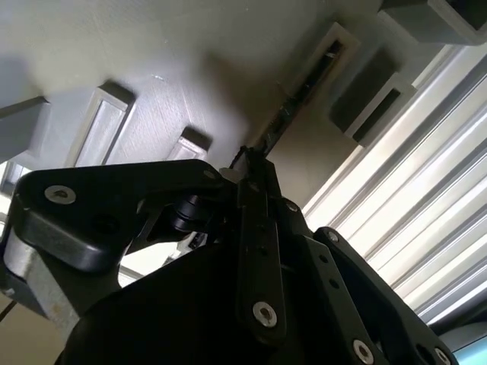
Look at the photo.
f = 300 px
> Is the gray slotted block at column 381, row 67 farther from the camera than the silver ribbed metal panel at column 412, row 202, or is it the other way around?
the silver ribbed metal panel
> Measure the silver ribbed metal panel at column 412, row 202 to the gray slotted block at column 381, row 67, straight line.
3.8 in
